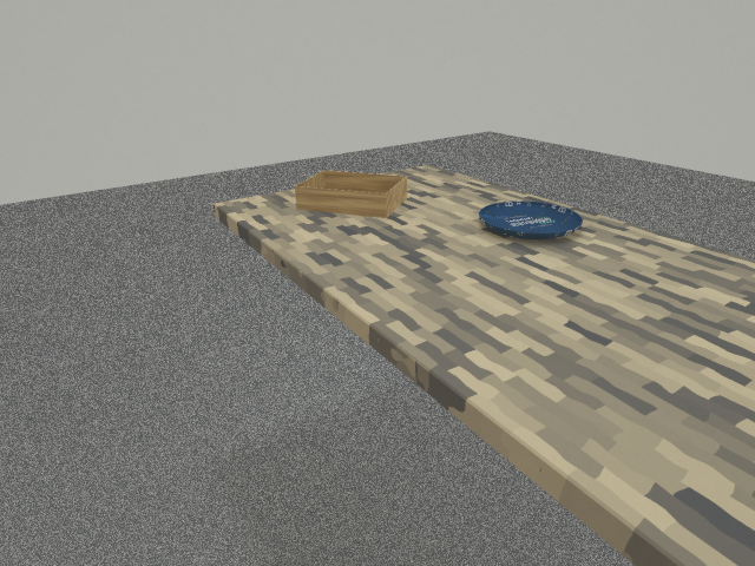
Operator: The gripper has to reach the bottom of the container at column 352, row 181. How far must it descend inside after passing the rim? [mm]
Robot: 41
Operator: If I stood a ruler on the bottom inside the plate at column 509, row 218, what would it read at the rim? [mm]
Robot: 17
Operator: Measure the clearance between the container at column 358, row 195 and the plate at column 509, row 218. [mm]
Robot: 155
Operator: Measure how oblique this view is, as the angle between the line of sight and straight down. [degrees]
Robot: 64
